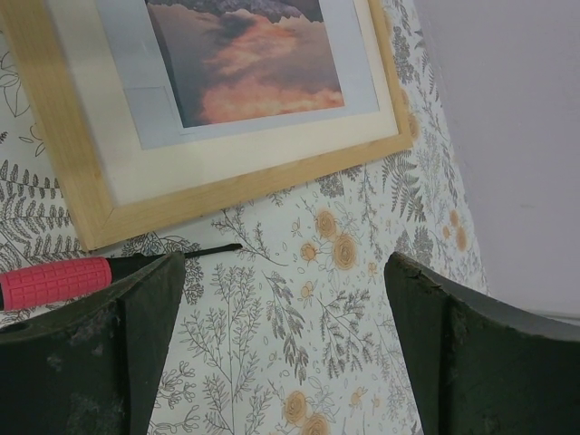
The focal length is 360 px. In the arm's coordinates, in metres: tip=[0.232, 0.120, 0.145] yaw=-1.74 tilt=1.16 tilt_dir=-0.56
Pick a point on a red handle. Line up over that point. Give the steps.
Red handle: pixel (34, 285)
Spot straight below the gripper: (156, 263)
Gap right in the picture ≈ -0.073 m
Gap up in the picture ≈ -0.011 m
Picture right, in the arm's axes = (cos(yaw), sin(yaw)) = (cos(-1.74), sin(-1.74)) = (-0.168, -0.986)
Picture up, in the arm's axes = (-sin(yaw), cos(yaw)) = (0.986, -0.168)
Move = gap right × picture right + gap up × picture up = -0.073 × (-0.168, -0.986) + (-0.011) × (0.986, -0.168) = (0.001, 0.074) m
New position = tip + move = (0.232, 0.120) + (0.001, 0.074) = (0.233, 0.194) m
Length of the move = √(0.001² + 0.074²) = 0.074 m
Lined up already (within 0.02 m)? 0.074 ≥ 0.02, so no
